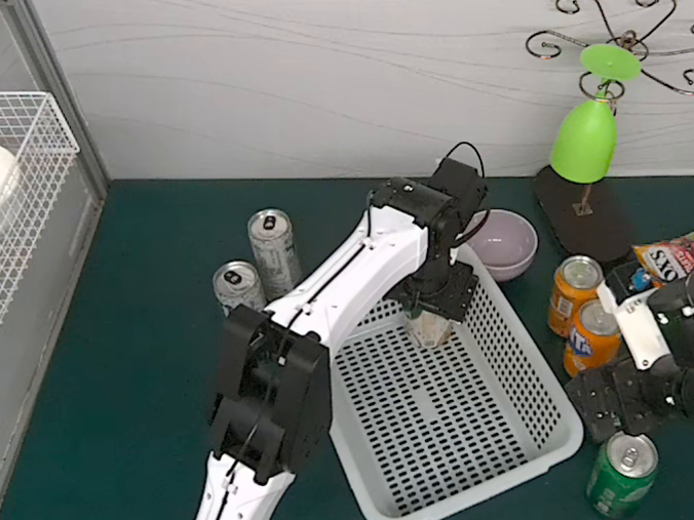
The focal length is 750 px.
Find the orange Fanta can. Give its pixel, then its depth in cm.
(577, 278), 99.0 cm
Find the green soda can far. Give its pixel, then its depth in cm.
(623, 472), 81.2 cm
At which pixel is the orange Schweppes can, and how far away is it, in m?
(590, 345), 0.938 m
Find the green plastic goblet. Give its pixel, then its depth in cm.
(580, 152), 100.6 cm
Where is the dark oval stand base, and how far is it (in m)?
(582, 220), 1.186 m
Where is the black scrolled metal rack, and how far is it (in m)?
(620, 56), 0.949 m
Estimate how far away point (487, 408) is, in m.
0.975
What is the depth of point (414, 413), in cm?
96.9
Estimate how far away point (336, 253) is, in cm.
68.0
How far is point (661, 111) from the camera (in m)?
1.195
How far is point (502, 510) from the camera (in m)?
0.797
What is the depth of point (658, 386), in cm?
65.3
